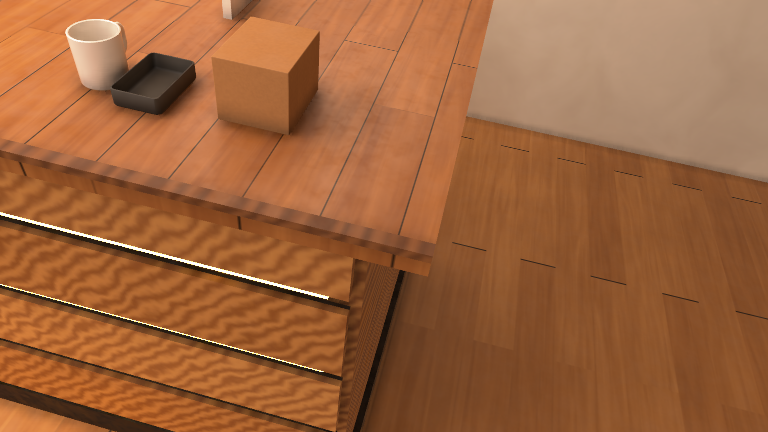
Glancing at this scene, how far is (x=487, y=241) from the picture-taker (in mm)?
2341

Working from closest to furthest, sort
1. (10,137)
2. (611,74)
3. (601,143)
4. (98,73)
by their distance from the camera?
(10,137) → (98,73) → (611,74) → (601,143)

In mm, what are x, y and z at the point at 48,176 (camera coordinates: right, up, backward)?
(-526, 62, -893)

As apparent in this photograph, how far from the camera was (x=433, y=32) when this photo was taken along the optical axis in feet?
4.326

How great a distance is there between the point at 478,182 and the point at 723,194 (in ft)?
3.979

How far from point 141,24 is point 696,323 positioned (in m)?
2.094

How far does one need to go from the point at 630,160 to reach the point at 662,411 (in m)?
1.410

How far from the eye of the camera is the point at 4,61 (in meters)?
1.045

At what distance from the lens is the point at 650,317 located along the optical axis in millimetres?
2139

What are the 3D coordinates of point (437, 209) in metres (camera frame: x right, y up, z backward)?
(0.082, 0.010, -0.877)

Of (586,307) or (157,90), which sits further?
(586,307)

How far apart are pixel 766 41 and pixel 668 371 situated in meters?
1.509

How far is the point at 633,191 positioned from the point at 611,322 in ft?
2.781

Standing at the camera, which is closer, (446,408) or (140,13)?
(140,13)

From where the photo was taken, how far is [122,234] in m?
0.990

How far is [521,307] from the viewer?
2.108 meters

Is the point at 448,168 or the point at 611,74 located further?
the point at 611,74

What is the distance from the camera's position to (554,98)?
282.6 cm

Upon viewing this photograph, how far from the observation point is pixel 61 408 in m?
1.601

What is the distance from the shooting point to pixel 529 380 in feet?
6.191

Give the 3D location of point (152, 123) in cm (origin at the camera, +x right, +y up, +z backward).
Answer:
(-38.9, 15.6, -95.8)

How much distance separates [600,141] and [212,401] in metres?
2.332

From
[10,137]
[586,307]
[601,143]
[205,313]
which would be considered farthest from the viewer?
[601,143]
